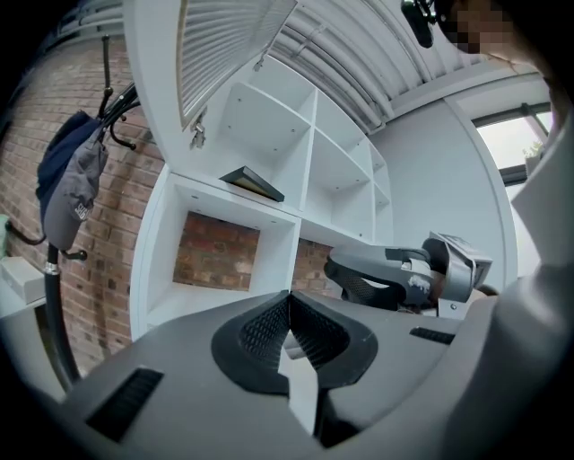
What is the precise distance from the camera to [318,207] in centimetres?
71.5

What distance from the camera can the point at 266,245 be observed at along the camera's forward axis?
1.388 feet

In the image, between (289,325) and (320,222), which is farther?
(320,222)

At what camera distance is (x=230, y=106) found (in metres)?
0.333

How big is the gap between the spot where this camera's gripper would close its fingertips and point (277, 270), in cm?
23.3

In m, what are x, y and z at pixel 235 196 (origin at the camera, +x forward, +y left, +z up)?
(0.246, 0.100, 0.061)

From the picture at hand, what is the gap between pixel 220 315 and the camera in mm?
68

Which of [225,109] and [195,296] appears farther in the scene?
[225,109]

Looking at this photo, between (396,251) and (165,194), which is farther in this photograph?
(165,194)

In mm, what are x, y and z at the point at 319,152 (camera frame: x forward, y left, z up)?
(503, -130, 310)

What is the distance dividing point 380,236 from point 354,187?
1.207 ft

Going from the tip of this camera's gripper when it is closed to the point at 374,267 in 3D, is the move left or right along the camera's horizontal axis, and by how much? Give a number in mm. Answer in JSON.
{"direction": "right", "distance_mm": 75}

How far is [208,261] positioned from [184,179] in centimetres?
36.7

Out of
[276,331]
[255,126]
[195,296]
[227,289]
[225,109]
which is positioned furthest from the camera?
[227,289]

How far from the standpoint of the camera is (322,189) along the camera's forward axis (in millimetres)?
741

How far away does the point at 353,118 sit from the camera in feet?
3.537

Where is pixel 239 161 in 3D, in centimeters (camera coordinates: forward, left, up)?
(49.5, 19.5, 26.9)

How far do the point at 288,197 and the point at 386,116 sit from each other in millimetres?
1728

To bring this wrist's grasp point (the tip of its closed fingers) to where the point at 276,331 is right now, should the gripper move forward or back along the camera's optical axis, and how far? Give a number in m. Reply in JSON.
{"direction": "back", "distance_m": 0.023}

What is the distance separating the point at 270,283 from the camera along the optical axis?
348mm

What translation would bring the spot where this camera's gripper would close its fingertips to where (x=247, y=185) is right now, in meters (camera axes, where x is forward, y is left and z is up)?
(0.130, 0.083, 0.133)

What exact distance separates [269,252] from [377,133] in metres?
1.903

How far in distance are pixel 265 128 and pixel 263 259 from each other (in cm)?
46.0

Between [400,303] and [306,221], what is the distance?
0.269 m

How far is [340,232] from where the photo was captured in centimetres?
40.8

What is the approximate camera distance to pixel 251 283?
461 mm

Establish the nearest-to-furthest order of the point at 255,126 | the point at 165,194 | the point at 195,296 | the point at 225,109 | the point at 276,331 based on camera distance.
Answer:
the point at 276,331, the point at 165,194, the point at 195,296, the point at 225,109, the point at 255,126
